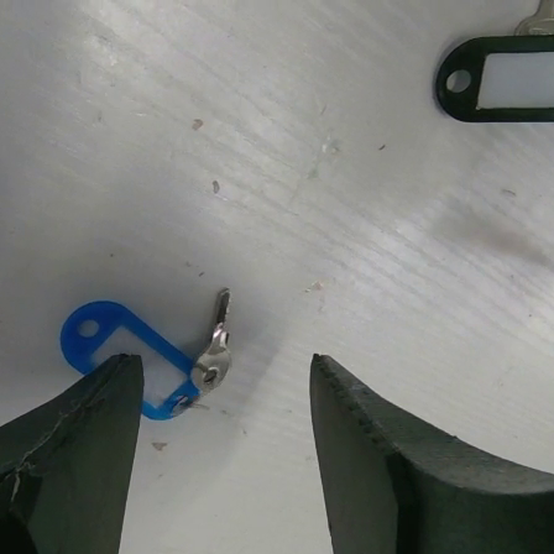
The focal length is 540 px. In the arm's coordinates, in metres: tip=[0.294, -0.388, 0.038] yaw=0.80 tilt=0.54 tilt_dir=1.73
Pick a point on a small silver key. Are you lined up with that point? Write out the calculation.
Small silver key: at (213, 361)
Going straight down, the gripper lands at: (206, 338)
Gap right in the picture ≈ 0.003 m
Gap up in the picture ≈ -0.009 m
Picture right, in the arm's axes = (cos(yaw), sin(yaw)) = (cos(0.80), sin(0.80)) = (0.697, 0.717)
Picture up, in the arm's axes = (-sin(yaw), cos(yaw)) = (-0.717, 0.697)
Move = gap right × picture right + gap up × picture up = 0.003 × (0.697, 0.717) + (-0.009) × (-0.717, 0.697) = (0.009, -0.004) m
New position = tip + move = (0.294, -0.388) + (0.009, -0.004) = (0.303, -0.392) m
Length of the move = √(0.009² + (-0.004)²) = 0.010 m
Lined up (within 0.02 m)? 0.010 < 0.02, so yes
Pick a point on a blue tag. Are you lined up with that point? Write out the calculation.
Blue tag: at (100, 318)
Going straight down, the gripper lands at: (206, 338)
Gap right in the picture ≈ -0.030 m
Gap up in the picture ≈ 0.012 m
Picture right, in the arm's axes = (cos(yaw), sin(yaw)) = (cos(0.80), sin(0.80)) = (0.697, 0.717)
Picture up, in the arm's axes = (-sin(yaw), cos(yaw)) = (-0.717, 0.697)
Move = gap right × picture right + gap up × picture up = -0.030 × (0.697, 0.717) + 0.012 × (-0.717, 0.697) = (-0.030, -0.013) m
New position = tip + move = (0.294, -0.388) + (-0.030, -0.013) = (0.264, -0.401) m
Length of the move = √((-0.030)² + (-0.013)²) = 0.033 m
Lined up (within 0.02 m)? 0.033 ≥ 0.02, so no
